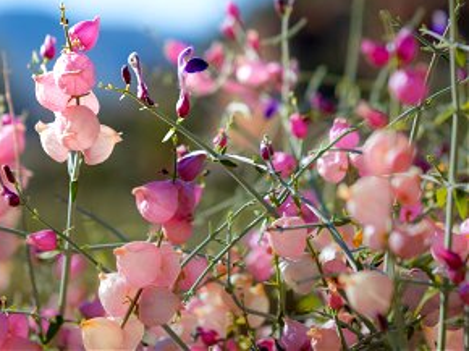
[request] longest dimension the dark purple bud @ column 141, row 80
(Unit: cm) Use a full sentence.
[reply] In real life, the dark purple bud @ column 141, row 80 is about 1.8 centimeters long.
[request] Tell me the distance between the camera and the pink bubbly growth @ column 387, row 154. (Unit: cm) Use a full sentence.
[reply] In this image, the depth of the pink bubbly growth @ column 387, row 154 is roughly 41.7 centimeters.
[request] Before I do anything, I need to know how wide the pink bubbly growth @ column 387, row 154 is. (Unit: cm) Use a full sentence.
[reply] Measured across, the pink bubbly growth @ column 387, row 154 comes to 1.5 centimeters.
